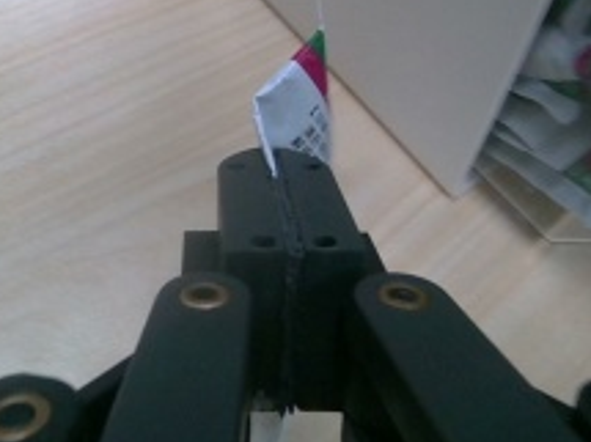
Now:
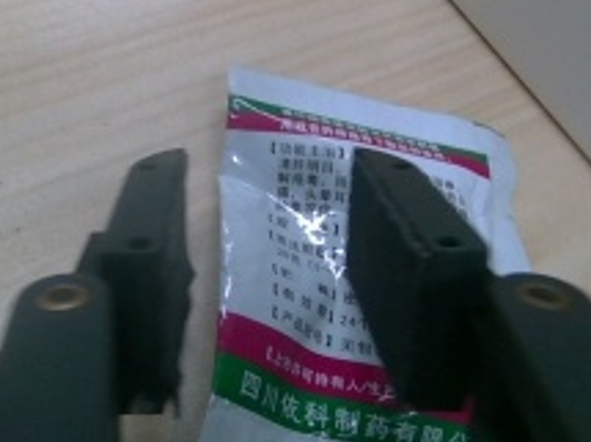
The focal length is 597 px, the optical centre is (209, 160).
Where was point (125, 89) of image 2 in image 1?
[2, 102]
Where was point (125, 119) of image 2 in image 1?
[3, 126]
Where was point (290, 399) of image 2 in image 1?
moved
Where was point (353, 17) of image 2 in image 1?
[189, 26]
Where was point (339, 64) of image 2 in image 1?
[179, 65]
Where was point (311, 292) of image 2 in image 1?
moved
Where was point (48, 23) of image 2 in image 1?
out of view
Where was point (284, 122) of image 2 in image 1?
moved
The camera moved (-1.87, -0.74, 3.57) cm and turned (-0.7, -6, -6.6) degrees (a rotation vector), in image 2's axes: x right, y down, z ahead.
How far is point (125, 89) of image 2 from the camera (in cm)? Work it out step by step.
Same point in image 1: (2, 102)
Lens distortion: small
With the camera's turn undone = (2, 102) rotated by (0.7, 6, 6.6) degrees = (78, 77)
Disparity in x = 78 - 125 = -47 px
Pixels from centre = 78 - 209 = -131 px
Depth = (focal length * move right - pixels from centre * move ahead) / disparity = (597 * (-1.87) - (-131) * 3.57) / (-47) = (-1116.39 - (-467.67)) / (-47) = -648.72 / (-47) = 13.8 cm
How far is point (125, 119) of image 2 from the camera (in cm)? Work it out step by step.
Same point in image 1: (3, 126)
Lens distortion: small
With the camera's turn undone = (3, 126) rotated by (0.7, 6, 6.6) degrees = (76, 101)
Disparity in x = 76 - 125 = -49 px
Pixels from centre = 76 - 209 = -133 px
Depth = (focal length * move right - pixels from centre * move ahead) / disparity = (597 * (-1.87) - (-133) * 3.57) / (-49) = (-1116.39 - (-474.81)) / (-49) = -641.58 / (-49) = 13.1 cm
